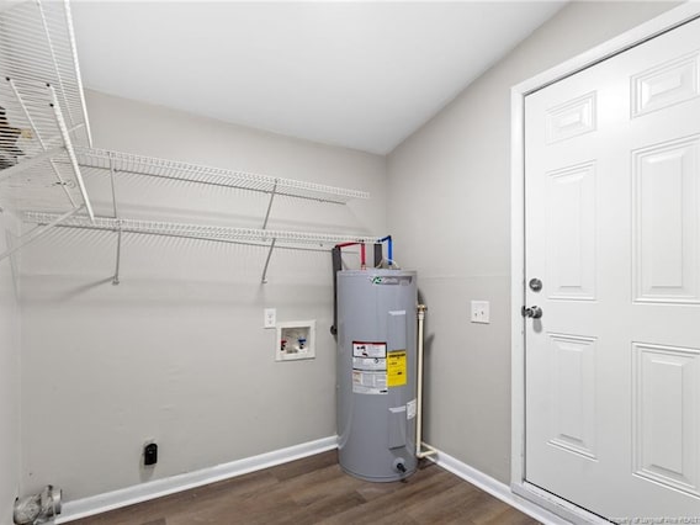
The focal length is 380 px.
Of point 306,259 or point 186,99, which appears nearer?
point 186,99

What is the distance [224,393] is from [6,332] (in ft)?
3.39

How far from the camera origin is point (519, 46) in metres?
1.93

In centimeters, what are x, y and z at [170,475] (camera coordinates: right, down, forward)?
(-94, 112, 198)

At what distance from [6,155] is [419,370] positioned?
2119 millimetres

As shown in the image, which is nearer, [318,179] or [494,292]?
[494,292]

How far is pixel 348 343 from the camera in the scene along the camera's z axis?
2182 millimetres

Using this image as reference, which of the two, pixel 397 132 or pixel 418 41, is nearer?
pixel 418 41

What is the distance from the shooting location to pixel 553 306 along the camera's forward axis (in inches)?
70.8

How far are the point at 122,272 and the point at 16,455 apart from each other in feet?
2.87

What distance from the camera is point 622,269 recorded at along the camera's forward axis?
5.13 feet

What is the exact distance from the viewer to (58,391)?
175 centimetres

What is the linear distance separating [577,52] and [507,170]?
0.58 m

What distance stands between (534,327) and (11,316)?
7.67 feet

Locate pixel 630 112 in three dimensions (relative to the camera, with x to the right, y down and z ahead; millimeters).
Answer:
(1139, -609, 1547)

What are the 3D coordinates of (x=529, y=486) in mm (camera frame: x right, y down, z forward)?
(877, 1095, 1858)

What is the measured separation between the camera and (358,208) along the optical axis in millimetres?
2682

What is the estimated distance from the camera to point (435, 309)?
7.84 ft

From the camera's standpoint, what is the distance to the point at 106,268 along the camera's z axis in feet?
6.09

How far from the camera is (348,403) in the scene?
219 cm

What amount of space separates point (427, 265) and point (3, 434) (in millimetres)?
2185
